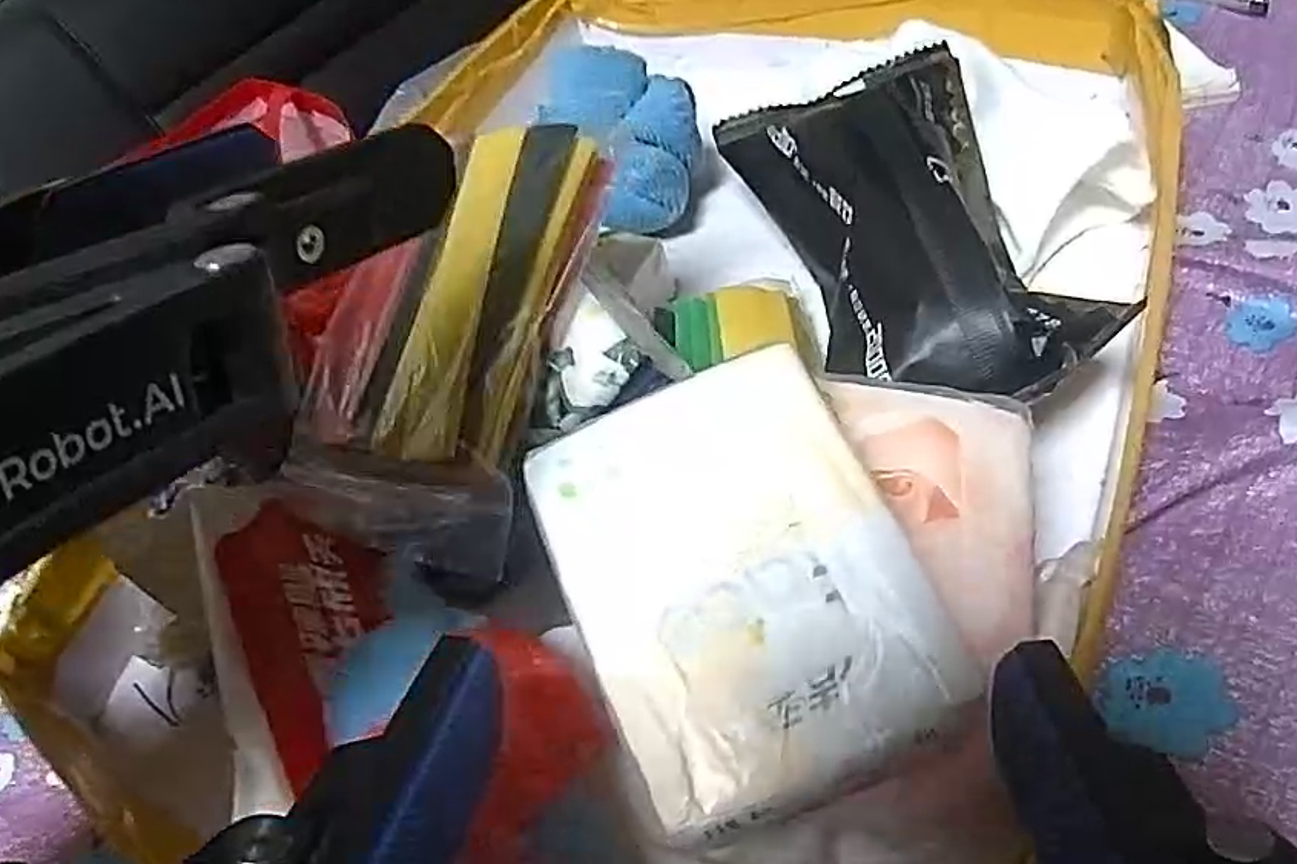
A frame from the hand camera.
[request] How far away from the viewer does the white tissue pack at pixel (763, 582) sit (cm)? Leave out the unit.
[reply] 12.8
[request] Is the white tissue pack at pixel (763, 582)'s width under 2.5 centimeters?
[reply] No.
